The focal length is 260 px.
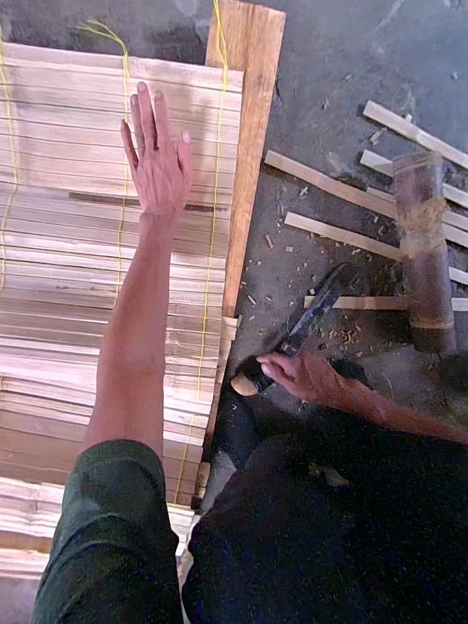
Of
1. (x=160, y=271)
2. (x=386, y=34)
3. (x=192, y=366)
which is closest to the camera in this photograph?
(x=160, y=271)

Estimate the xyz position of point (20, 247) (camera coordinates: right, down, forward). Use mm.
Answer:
(-344, -104, 425)

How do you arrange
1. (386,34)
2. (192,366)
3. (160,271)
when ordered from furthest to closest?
(386,34) → (192,366) → (160,271)

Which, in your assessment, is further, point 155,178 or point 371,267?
point 371,267

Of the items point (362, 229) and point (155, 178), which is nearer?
point (155, 178)

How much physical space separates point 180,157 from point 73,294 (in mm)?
274

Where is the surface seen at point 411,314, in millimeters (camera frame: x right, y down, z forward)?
(342, 4, 508)

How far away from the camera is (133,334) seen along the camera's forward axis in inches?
11.64

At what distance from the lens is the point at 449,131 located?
507 millimetres

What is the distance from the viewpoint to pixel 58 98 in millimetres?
411

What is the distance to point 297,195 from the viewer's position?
0.489 metres

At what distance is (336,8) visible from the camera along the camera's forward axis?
1.491ft

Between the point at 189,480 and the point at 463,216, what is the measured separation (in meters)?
0.717

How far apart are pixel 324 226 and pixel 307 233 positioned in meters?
0.033

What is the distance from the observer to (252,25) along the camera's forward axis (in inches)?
15.90

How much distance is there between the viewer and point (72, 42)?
0.432 meters

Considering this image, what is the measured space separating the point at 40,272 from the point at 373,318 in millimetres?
607

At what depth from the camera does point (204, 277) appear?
45.1 cm

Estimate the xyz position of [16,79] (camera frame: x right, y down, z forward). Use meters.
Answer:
(-0.325, -0.347, 0.395)

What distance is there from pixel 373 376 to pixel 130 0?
2.612 ft

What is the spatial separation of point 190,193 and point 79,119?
0.696 feet

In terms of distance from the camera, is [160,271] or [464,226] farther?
[464,226]

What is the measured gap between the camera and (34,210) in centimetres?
42.8
